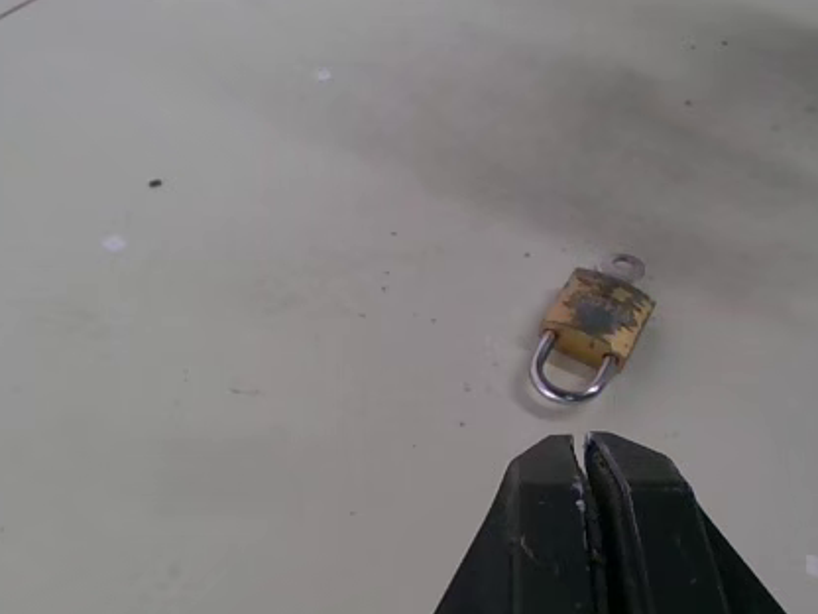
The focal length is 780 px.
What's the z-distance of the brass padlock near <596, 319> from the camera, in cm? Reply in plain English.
In camera coordinates, the brass padlock near <596, 319> has a depth of 19 centimeters.
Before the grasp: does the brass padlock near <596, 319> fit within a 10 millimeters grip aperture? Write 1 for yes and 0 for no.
0
